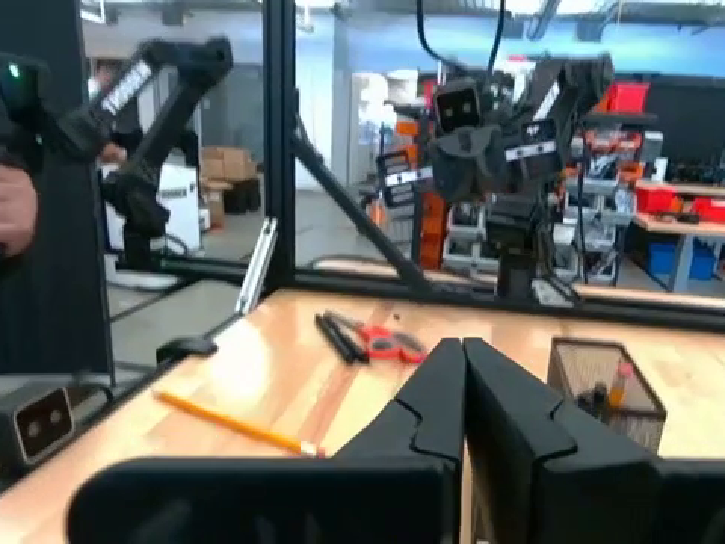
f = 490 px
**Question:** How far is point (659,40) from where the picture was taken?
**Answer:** About 380.0cm.

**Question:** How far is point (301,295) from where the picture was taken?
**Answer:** About 71.8cm.

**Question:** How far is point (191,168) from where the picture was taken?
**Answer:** About 306.8cm.

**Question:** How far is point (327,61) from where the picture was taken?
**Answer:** About 457.4cm.

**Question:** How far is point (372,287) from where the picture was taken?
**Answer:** About 72.0cm.

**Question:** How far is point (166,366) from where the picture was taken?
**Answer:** About 50.8cm.

